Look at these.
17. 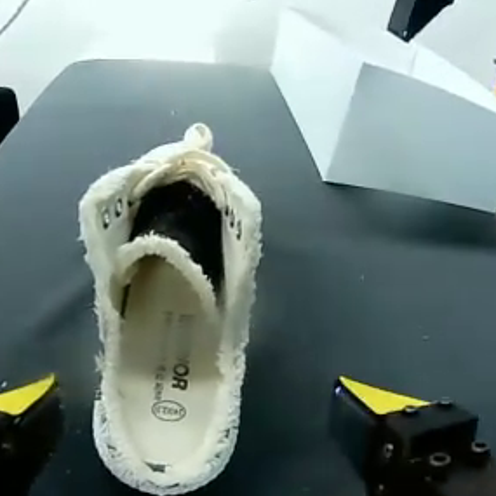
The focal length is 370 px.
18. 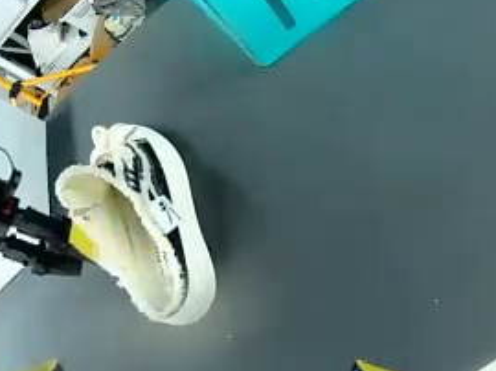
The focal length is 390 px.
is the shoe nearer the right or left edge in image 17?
left

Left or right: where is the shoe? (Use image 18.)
left

